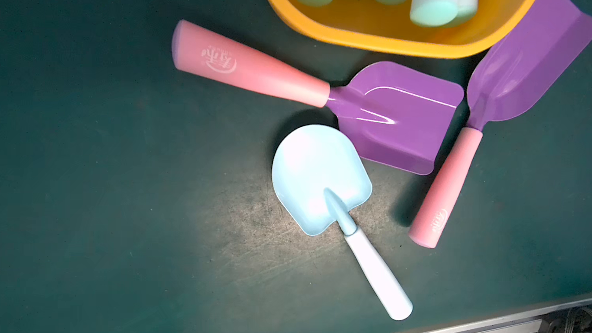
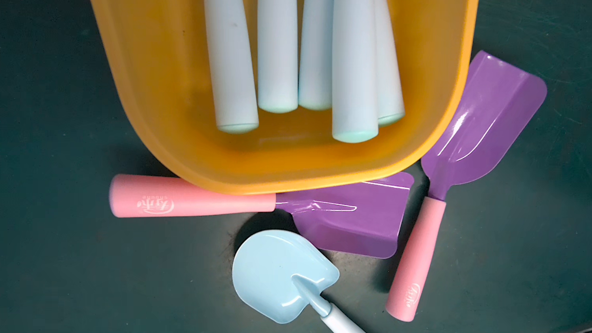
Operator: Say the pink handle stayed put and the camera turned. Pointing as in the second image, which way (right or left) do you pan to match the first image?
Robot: right
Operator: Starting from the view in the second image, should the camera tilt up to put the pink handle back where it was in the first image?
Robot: no
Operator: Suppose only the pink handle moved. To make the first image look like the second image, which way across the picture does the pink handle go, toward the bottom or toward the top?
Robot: toward the bottom
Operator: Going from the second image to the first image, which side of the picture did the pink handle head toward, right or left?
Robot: left
